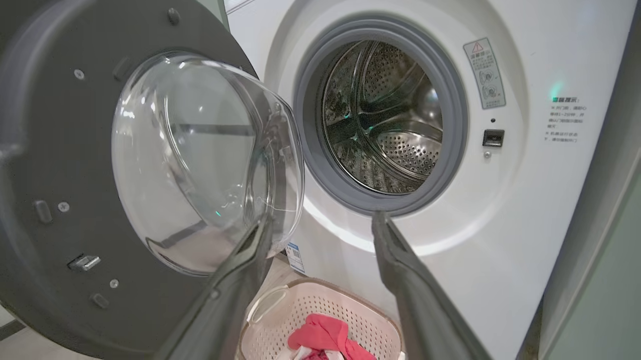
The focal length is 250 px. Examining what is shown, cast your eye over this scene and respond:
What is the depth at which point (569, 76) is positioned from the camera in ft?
0.757

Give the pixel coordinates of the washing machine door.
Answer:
(200,150)

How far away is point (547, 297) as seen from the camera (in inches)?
14.08

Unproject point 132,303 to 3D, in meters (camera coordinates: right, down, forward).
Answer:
(-0.177, 0.114, 0.224)

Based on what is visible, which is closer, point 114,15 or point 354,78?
point 114,15

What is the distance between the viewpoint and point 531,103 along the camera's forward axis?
0.258 m

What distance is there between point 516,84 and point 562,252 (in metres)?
0.239

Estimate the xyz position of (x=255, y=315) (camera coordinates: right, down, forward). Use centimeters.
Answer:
(-13.4, 27.2, 49.6)

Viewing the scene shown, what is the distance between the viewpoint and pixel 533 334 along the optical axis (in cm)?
39.5

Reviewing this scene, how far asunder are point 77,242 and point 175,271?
0.350ft

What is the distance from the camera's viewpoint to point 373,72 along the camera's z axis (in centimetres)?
71.1

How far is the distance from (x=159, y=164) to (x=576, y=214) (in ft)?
1.599

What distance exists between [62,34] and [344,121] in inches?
25.43

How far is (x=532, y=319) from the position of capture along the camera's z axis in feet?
1.177

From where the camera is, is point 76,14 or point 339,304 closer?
point 76,14

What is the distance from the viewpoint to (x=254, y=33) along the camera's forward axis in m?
0.485

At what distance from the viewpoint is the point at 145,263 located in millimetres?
236

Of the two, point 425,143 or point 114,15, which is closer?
point 114,15
